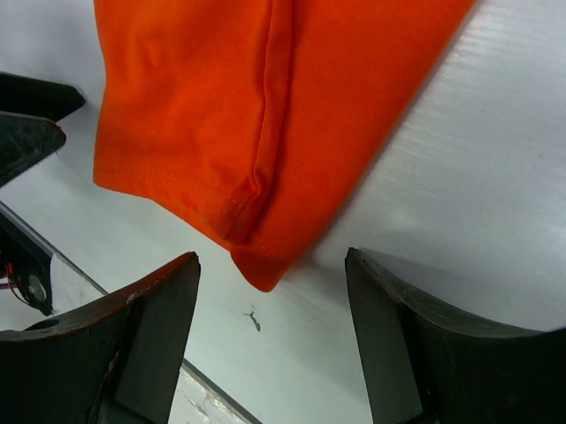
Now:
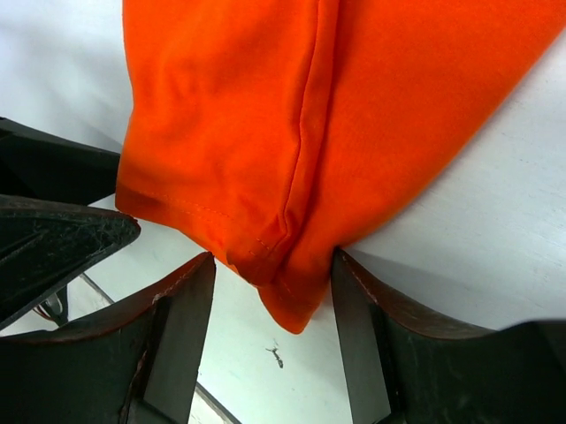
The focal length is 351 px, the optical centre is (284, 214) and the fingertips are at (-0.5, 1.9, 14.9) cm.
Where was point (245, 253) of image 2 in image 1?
[217, 211]
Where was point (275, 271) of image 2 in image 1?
[247, 231]
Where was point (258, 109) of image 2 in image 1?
[225, 73]
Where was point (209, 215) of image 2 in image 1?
[183, 183]
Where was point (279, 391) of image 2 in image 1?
[258, 354]
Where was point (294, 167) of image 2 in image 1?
[260, 127]
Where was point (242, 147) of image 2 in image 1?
[212, 112]
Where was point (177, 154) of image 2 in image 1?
[150, 122]
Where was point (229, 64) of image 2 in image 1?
[196, 31]
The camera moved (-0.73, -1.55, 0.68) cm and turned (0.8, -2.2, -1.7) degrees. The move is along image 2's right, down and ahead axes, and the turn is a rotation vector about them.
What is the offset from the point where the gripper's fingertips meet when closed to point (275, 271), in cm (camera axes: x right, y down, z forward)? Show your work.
In image 1: (247, 231)
Lens distortion: small
Corrected for the turn = (247, 231) rotated by (-0.8, 2.2, 1.7) degrees = (260, 235)
Disparity in y = 235 - 271 = -36 px
Pixels from centre = 235 - 214 = 21 px
Depth = (focal length · move down - pixels from centre · move ahead) / disparity = (351 · (-1.55) - 21 · 0.68) / (-36) = (-544.05 - 14.28) / (-36) = -558.33 / (-36) = 15.5 cm
Right of the camera = (x - centre x) · depth / focal length = (275 - 284) · 15.5 / 351 = -0.4 cm
Down from the camera = (y - centre y) · depth / focal length = (271 - 214) · 15.5 / 351 = 2.5 cm
Offset = (right, down, depth) - fingertips = (-0.4, 2.5, 15.5) - (-0.5, 1.9, 14.9) = (0.1, 0.6, 0.6) cm
If I closed now, would that point be between the fingertips? yes
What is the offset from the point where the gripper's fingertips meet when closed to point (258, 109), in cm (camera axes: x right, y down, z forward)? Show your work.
In image 1: (225, 73)
Lens distortion: small
Corrected for the turn = (225, 73) rotated by (-0.8, 2.2, 1.7) degrees = (243, 78)
Disparity in y = 78 - 109 = -31 px
Pixels from centre = 78 - 214 = -136 px
Depth = (focal length · move down - pixels from centre · move ahead) / disparity = (351 · (-1.55) - (-136) · 0.68) / (-31) = (-544.05 - (-92.48)) / (-31) = -451.57 / (-31) = 14.6 cm
Right of the camera = (x - centre x) · depth / focal length = (258 - 284) · 14.6 / 351 = -1.1 cm
Down from the camera = (y - centre y) · depth / focal length = (109 - 214) · 14.6 / 351 = -4.4 cm
Offset = (right, down, depth) - fingertips = (-1.1, -4.4, 14.6) - (-0.5, 1.9, 14.9) = (-0.6, -6.3, -0.3) cm
If I closed now, would that point be between the fingertips? no
